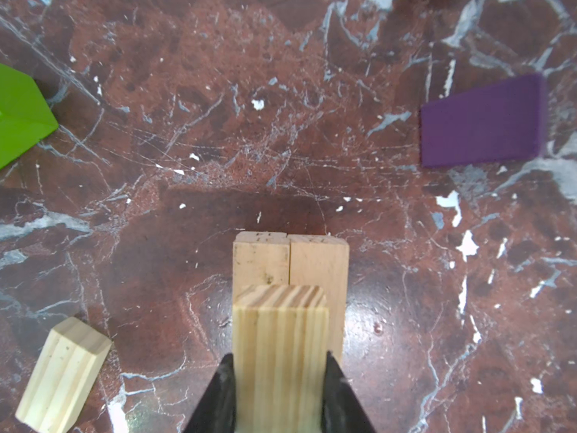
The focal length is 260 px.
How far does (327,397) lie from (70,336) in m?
0.15

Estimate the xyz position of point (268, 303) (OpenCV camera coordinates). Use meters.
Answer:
(-0.007, 0.026, 0.081)

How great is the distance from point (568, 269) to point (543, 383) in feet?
0.20

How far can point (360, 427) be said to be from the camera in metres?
0.06

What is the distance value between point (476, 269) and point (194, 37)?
18.3 centimetres

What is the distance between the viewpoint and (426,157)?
13.1 centimetres

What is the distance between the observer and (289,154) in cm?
13.4

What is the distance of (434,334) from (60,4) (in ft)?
0.84

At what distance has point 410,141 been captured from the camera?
0.13m

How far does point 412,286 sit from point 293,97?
0.367 ft

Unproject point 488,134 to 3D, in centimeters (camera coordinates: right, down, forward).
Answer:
(8.3, -3.2, 11.3)

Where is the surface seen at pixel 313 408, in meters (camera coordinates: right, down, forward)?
(0.008, 0.058, 0.082)

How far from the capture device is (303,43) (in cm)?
12.9

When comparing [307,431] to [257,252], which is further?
[257,252]

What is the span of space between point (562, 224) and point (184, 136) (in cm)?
19.7

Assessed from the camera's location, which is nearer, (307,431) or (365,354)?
(307,431)

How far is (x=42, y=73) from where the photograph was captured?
0.13m

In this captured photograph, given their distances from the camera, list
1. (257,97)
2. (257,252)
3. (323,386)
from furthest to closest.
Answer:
(257,97) → (257,252) → (323,386)

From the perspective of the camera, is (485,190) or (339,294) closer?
(339,294)

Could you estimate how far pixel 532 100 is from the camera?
0.10 meters

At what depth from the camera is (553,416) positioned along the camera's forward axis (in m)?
0.15

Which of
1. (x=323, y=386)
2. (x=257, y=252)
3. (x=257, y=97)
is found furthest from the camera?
(x=257, y=97)

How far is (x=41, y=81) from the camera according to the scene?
0.437 feet
